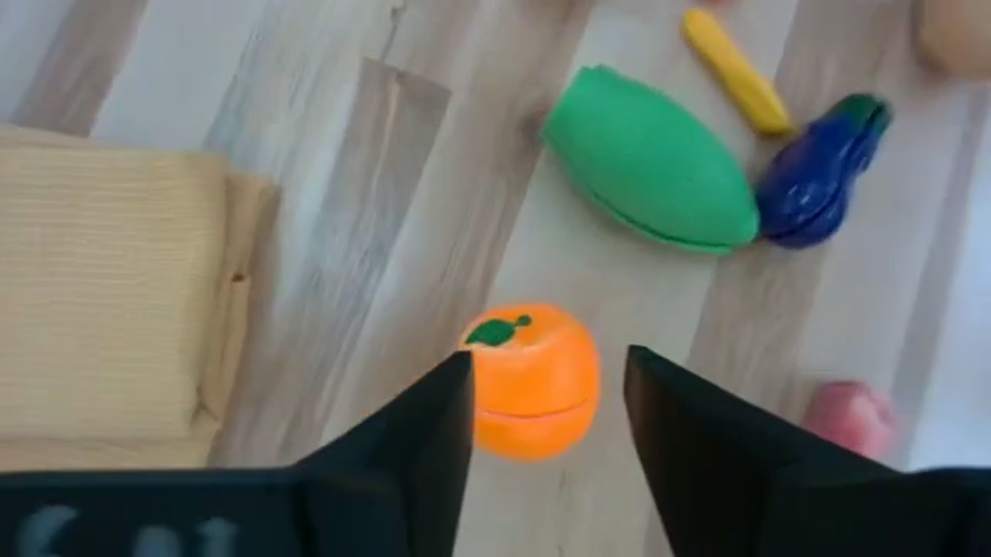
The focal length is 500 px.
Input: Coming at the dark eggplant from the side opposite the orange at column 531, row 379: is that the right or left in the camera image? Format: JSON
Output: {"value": "right"}
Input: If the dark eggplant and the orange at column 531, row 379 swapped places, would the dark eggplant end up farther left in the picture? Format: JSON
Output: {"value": "yes"}
